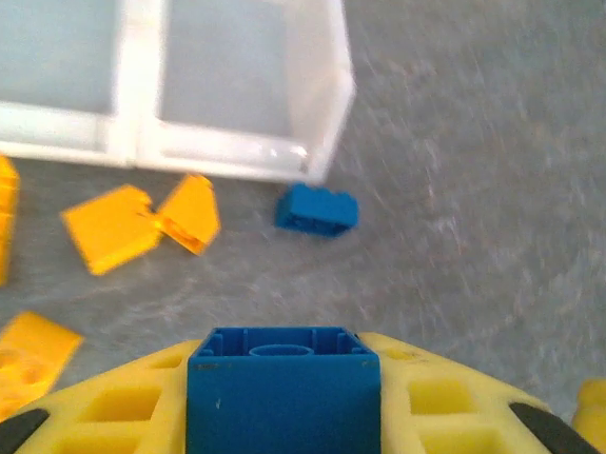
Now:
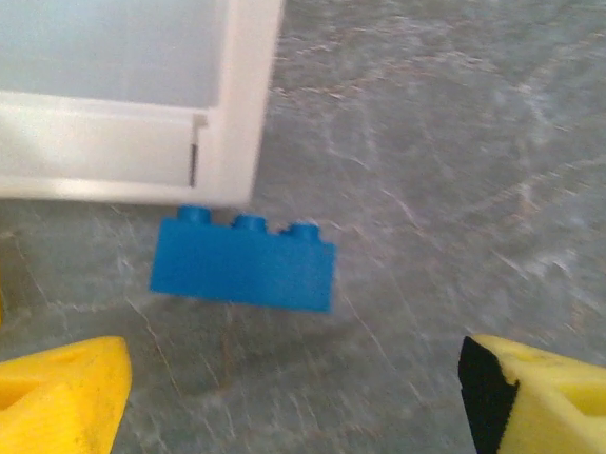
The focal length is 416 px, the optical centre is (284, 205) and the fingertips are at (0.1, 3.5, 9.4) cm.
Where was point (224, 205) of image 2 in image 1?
[315, 183]
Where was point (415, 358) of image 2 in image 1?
[388, 265]
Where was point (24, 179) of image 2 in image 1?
[236, 167]
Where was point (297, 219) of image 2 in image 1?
[339, 191]
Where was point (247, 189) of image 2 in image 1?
[324, 176]
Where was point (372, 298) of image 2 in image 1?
[366, 236]
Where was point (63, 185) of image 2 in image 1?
[252, 170]
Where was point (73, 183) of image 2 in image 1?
[253, 170]
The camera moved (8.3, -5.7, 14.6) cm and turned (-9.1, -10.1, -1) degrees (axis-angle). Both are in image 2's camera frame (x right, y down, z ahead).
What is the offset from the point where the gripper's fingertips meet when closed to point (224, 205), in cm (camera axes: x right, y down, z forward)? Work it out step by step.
Same point in image 1: (315, 183)
Lens distortion: small
Without the rotation = (315, 183) rotated by (9.1, 10.1, 1) degrees = (393, 115)
Shift in x = 393 - 224 = 169 px
Pixels from centre = 393 - 284 = 109 px
Depth = (focal length * move right - pixels from centre * move ahead) / shift = (416 * 8.3 - 109 * 14.6) / 169 = (3452.8 - 1591.4) / 169 = 1861.4 / 169 = 11.0 cm
Right of the camera = (x - centre x) * depth / focal length = (224 - 284) * 11.0 / 416 = -1.6 cm
Down from the camera = (y - centre y) * depth / focal length = (205 - 205) * 11.0 / 416 = 0.0 cm
Offset = (right, down, depth) - fingertips = (-1.6, 0.0, 11.0) - (0.1, 3.5, 9.4) = (-1.7, -3.5, 1.6) cm
Is that point where the fingertips would close? no
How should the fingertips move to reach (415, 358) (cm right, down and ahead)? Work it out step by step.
Same point in image 1: (388, 265)
Lens distortion: small
Without the rotation = (388, 265) rotated by (9.1, 10.1, 1) degrees = (468, 203)
Shift in y = 203 - 358 = -155 px
Pixels from centre = 203 - 205 = -2 px
Depth = (focal length * move down - pixels from centre * move ahead) / shift = (416 * (-5.7) - (-2) * 14.6) / (-155) = (-2371.2 - (-29.2)) / (-155) = -2342 / (-155) = 15.1 cm
Right of the camera = (x - centre x) * depth / focal length = (415 - 284) * 15.1 / 416 = 4.8 cm
Down from the camera = (y - centre y) * depth / focal length = (358 - 205) * 15.1 / 416 = 5.6 cm
Offset = (right, down, depth) - fingertips = (4.8, 5.6, 15.1) - (0.1, 3.5, 9.4) = (4.7, 2.1, 5.7) cm
Is that point where the fingertips would close? no
